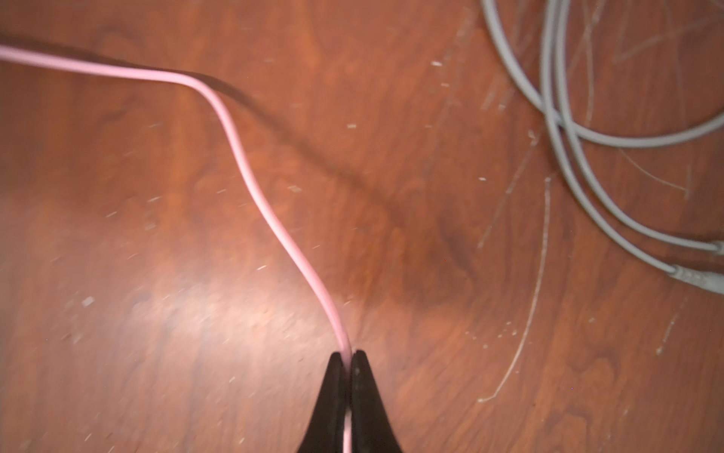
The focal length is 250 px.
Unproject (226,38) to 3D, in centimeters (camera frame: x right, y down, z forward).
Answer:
(-5.7, -8.1, 12.1)

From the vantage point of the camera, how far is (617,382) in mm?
135

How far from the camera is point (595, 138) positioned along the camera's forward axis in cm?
11.8

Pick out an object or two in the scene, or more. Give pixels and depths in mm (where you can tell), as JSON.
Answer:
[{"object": "table", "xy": [156, 274], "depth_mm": 137}, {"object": "pink cable", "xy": [251, 185]}]

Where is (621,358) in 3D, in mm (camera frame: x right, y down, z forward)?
(145, 67, 133)

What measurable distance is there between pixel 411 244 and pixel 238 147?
0.321 ft

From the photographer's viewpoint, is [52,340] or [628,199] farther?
[52,340]

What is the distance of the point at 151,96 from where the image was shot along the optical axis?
0.412 ft

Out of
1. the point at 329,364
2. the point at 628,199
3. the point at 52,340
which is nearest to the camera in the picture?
the point at 329,364

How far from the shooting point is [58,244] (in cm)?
13.7

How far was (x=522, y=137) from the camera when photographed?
12.2 cm

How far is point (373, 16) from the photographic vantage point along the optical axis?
0.118m

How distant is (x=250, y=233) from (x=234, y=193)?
2.1cm

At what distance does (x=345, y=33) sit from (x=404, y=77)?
0.034 metres

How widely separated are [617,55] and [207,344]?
0.243 metres

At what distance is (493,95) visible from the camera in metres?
0.120

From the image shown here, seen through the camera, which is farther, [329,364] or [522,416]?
[522,416]

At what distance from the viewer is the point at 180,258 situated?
13.5 cm
